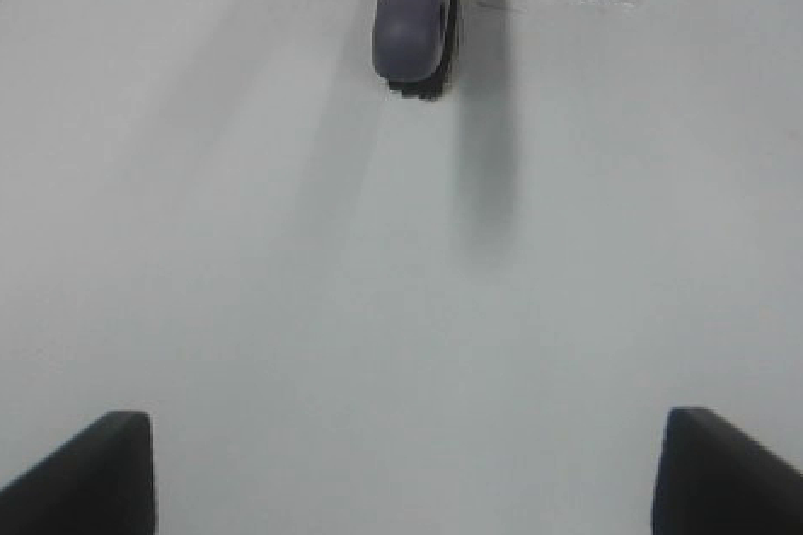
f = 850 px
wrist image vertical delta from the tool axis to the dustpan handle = Up by 4.1 centimetres
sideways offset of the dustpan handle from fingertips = Right by 0.9 centimetres
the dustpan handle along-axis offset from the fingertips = 25.6 centimetres
